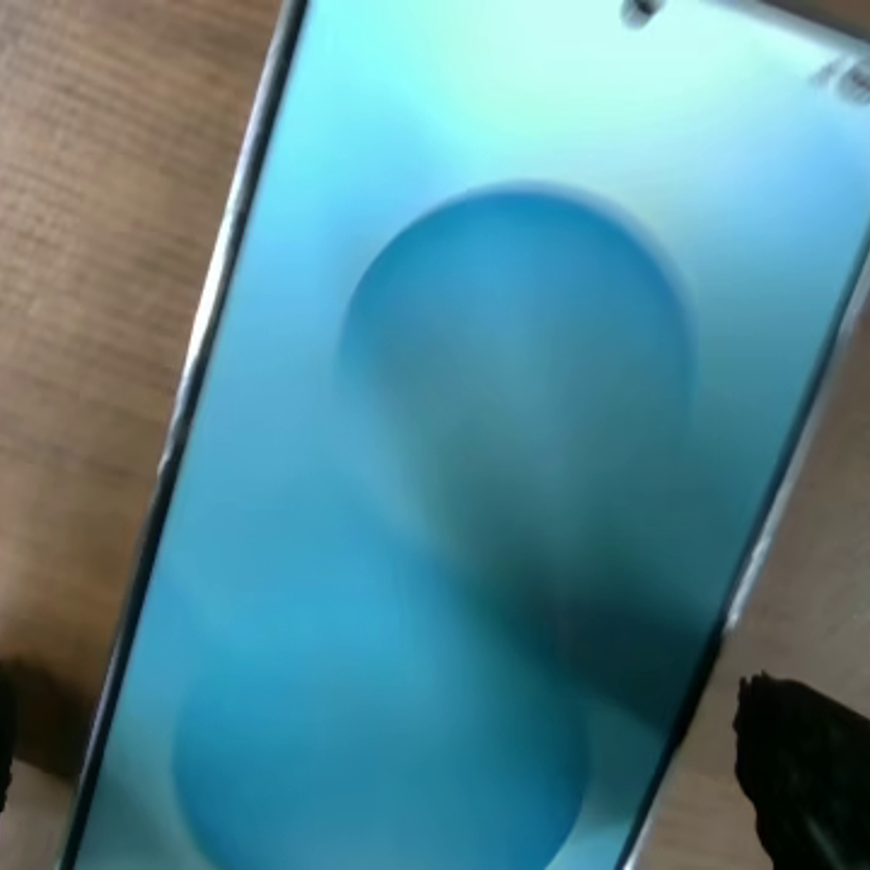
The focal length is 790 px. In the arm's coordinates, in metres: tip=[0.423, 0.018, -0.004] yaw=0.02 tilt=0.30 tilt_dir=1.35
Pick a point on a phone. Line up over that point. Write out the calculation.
Phone: pixel (564, 204)
Where the gripper would land: (382, 715)
Gap right in the picture ≈ 0.019 m
Gap up in the picture ≈ 0.061 m
Picture right, in the arm's axes = (cos(yaw), sin(yaw)) = (cos(0.02), sin(0.02)) = (1.000, 0.020)
Picture up, in the arm's axes = (-sin(yaw), cos(yaw)) = (-0.020, 1.000)
Move = gap right × picture right + gap up × picture up = 0.019 × (1.000, 0.020) + 0.061 × (-0.020, 1.000) = (0.018, 0.061) m
Target = tip + move = (0.423, 0.018) + (0.018, 0.061) = (0.441, 0.079) m
Distance to move = √(0.018² + 0.061²) = 0.064 m
Lined up already (within 0.02 m)? 0.064 ≥ 0.02, so no
